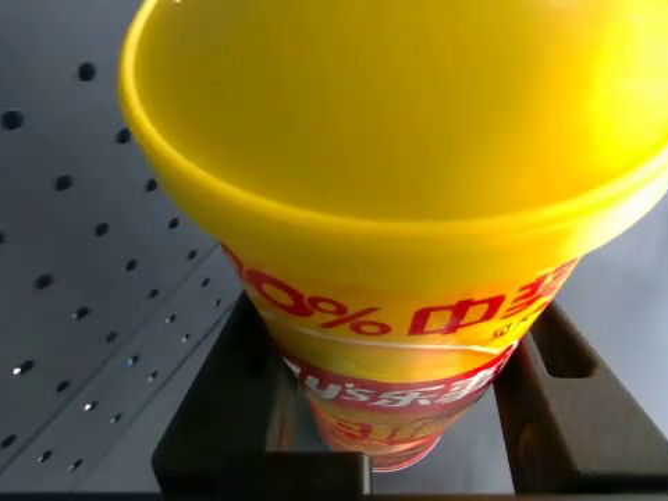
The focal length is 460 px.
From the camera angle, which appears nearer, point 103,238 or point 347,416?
point 347,416

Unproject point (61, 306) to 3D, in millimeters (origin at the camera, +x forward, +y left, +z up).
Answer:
(189, 111, -23)

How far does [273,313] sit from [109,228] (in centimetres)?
15.2

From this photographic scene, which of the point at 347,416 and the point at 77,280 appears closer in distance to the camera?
the point at 347,416

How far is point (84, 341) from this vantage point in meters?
0.204

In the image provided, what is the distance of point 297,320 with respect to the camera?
6.1 centimetres

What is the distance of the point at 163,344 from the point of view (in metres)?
0.243

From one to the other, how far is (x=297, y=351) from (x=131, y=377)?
19.4 cm

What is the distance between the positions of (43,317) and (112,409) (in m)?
0.071

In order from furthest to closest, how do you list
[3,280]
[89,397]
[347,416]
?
[89,397], [3,280], [347,416]

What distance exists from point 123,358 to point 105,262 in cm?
5.6

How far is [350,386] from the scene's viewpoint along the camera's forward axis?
0.076 metres

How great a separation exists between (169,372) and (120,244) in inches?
3.50

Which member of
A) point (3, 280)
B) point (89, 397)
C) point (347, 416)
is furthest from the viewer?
point (89, 397)

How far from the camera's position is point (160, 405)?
0.798 feet

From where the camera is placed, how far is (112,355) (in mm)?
219

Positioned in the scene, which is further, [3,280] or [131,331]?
[131,331]

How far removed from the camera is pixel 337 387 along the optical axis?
7.9 cm

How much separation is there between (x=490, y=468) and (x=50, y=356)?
0.665ft

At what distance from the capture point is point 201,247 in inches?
9.32

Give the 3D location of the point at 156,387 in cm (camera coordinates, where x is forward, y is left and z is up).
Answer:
(24.8, 9.6, -7.5)

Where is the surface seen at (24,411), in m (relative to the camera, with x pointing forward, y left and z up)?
(0.193, 0.129, -0.068)

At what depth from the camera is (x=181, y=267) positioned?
0.233m
